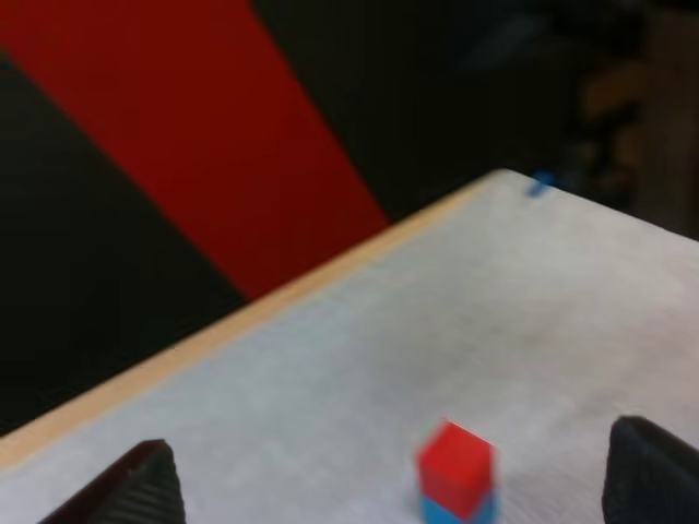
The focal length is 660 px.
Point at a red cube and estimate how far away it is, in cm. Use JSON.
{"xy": [455, 464], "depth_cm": 43.9}
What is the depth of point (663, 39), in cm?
148.6
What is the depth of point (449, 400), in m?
0.590
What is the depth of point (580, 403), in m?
0.566
